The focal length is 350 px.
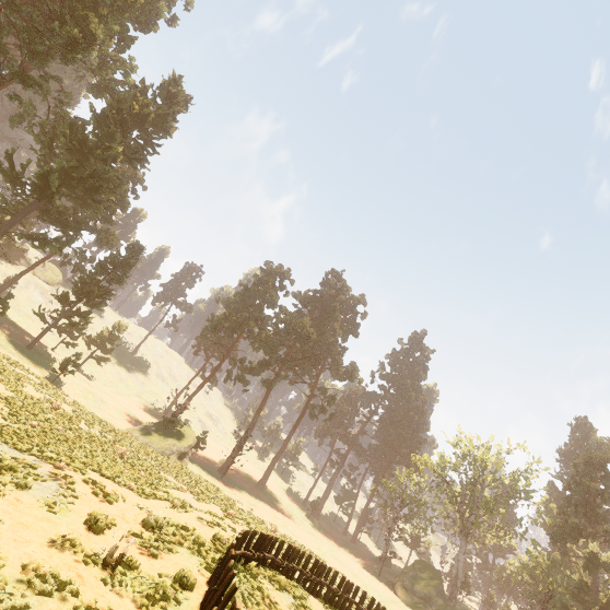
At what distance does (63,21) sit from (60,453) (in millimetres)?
32461

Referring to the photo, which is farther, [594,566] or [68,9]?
[594,566]

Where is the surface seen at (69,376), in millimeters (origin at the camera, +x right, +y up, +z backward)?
(-26606, -8139, -39436)

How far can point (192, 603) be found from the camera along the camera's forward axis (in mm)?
8142

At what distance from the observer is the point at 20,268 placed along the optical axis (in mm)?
62826

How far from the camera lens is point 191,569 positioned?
9531 millimetres

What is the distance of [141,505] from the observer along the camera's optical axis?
39.8ft

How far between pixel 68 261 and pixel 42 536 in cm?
4415

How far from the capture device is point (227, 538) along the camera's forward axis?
12856mm

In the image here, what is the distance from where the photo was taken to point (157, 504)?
13.0m

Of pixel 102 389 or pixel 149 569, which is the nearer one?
pixel 149 569

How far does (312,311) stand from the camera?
59.5 metres

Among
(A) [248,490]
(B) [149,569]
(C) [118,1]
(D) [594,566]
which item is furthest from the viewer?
(A) [248,490]

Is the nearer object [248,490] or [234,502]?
[234,502]

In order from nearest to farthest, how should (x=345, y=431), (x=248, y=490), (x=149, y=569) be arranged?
(x=149, y=569), (x=248, y=490), (x=345, y=431)

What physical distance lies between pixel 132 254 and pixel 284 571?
38017mm

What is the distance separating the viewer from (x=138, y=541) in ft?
31.6

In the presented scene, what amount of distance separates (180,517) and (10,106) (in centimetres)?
10090

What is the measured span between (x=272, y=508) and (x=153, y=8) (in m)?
60.7

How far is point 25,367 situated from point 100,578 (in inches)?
1184

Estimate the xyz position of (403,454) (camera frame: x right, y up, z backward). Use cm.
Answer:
(1785, -2703, -6295)

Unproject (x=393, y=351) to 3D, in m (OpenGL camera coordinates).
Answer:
(19.42, -10.36, -77.18)

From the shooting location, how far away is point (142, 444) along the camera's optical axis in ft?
106
